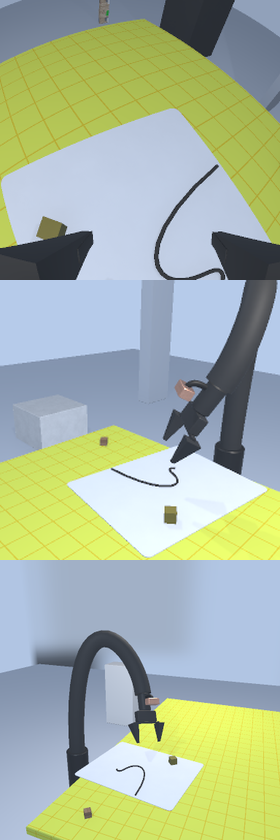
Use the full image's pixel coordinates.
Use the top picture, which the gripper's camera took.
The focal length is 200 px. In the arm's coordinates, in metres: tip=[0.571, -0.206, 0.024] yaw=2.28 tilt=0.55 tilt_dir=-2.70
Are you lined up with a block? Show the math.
Block: at (51, 228)
Where the gripper would land: (138, 248)
Offset right in the image ≈ -0.103 m
Offset up in the image ≈ 0.012 m
Image right, in the arm's axes = (cos(yaw), sin(yaw)) = (cos(2.28), sin(2.28)) = (-0.651, 0.759)
Image up, in the arm's axes = (-sin(yaw), cos(yaw)) = (-0.759, -0.651)
Move = offset right × image right + offset up × image up = -0.103 × (-0.651, 0.759) + 0.012 × (-0.759, -0.651) = (0.058, -0.086) m
Goal = tip + move = (0.571, -0.206) + (0.058, -0.086) = (0.629, -0.292) m
Length of the move = √(0.058² + (-0.086)²) = 0.104 m
Lined up (within 0.02 m)? 0.104 ≥ 0.02, so no
